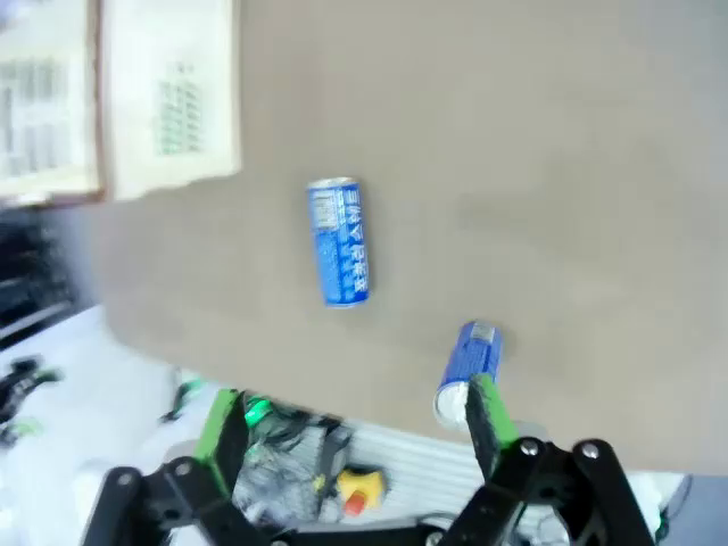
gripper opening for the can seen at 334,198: 5.3cm
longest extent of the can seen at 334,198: 13.6cm
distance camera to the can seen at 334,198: 40.7cm
